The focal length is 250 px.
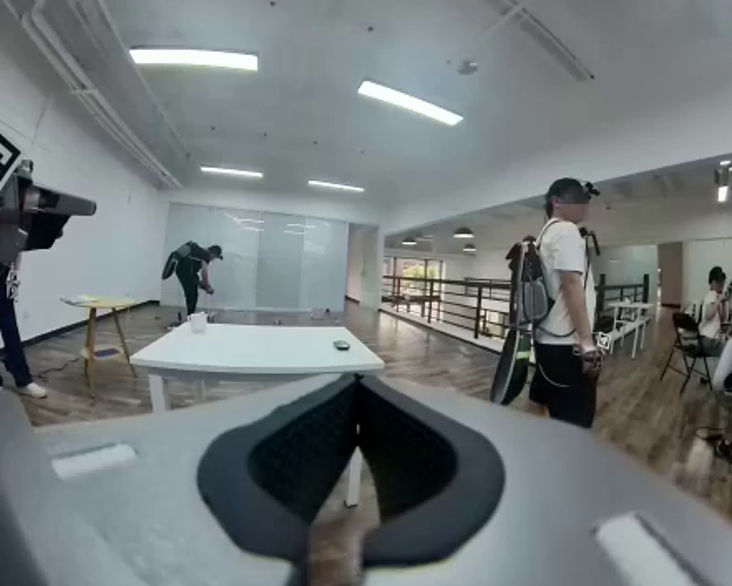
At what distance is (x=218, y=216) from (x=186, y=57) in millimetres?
3975

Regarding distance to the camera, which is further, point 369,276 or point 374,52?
point 369,276

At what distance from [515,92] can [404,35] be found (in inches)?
68.40

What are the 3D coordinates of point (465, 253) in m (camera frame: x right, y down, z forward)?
(2.540, -0.972, 6.106)

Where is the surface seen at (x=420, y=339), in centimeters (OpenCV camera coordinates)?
(85.0, 73.1, 388.9)

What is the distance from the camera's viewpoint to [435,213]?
4397 millimetres

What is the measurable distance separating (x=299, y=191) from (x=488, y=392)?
17.501ft

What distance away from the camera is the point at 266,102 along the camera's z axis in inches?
116.74

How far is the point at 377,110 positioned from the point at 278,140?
2.115m

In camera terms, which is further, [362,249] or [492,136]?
[362,249]

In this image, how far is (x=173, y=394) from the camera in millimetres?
1655

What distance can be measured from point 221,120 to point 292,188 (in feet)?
7.351

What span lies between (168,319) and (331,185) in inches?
150.96

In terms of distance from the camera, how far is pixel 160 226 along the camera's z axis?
4.344 metres

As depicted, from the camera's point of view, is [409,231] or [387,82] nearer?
[387,82]

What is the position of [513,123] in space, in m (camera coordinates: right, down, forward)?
(2.025, -2.198, 2.640)

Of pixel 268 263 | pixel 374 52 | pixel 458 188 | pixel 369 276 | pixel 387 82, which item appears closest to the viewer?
pixel 374 52

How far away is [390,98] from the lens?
1.889 m

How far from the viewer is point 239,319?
4.318 metres

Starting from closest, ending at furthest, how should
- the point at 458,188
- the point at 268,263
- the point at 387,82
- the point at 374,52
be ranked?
1. the point at 374,52
2. the point at 387,82
3. the point at 458,188
4. the point at 268,263

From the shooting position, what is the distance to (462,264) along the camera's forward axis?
20.044ft

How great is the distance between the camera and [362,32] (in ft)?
5.849

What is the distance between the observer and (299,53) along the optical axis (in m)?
2.077
